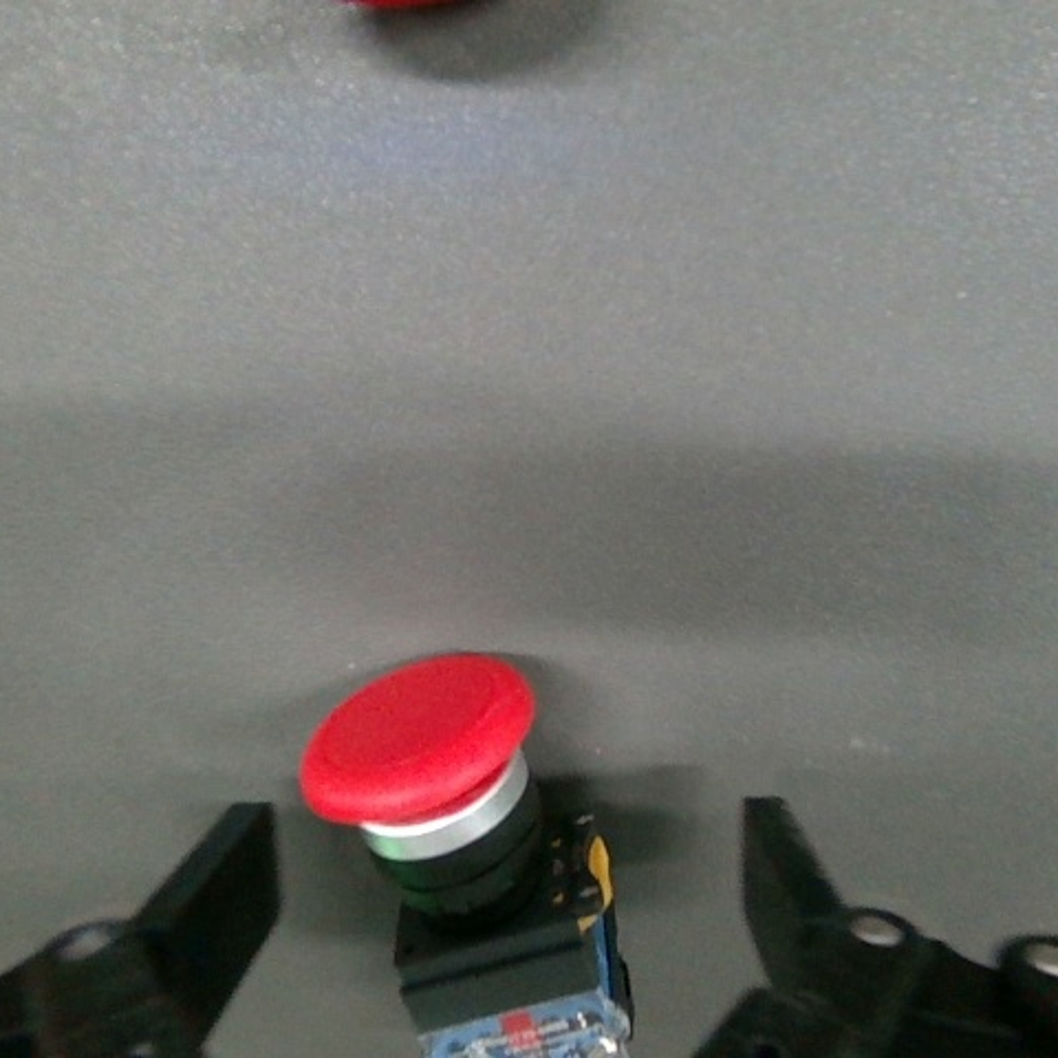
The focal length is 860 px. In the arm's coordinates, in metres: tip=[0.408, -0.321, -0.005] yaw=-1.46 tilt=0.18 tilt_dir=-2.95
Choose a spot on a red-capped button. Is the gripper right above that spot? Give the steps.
Red-capped button: at (430, 732)
Spot straight below the gripper: (513, 861)
Gap right in the image ≈ -0.011 m
Gap up in the image ≈ 0.037 m
Image right, in the arm's axes = (cos(yaw), sin(yaw)) = (cos(-1.46), sin(-1.46)) = (0.111, -0.994)
Image up, in the arm's axes = (-sin(yaw), cos(yaw)) = (0.994, 0.111)
Move = gap right * image right + gap up * image up = -0.011 * (0.111, -0.994) + 0.037 * (0.994, 0.111) = (0.036, 0.015) m
Goal = tip + move = (0.408, -0.321) + (0.036, 0.015) = (0.444, -0.306) m
Length of the move = sqrt(0.036^2 + 0.015^2) = 0.039 m
Lined up (within 0.02 m)? 0.039 >= 0.02, so no
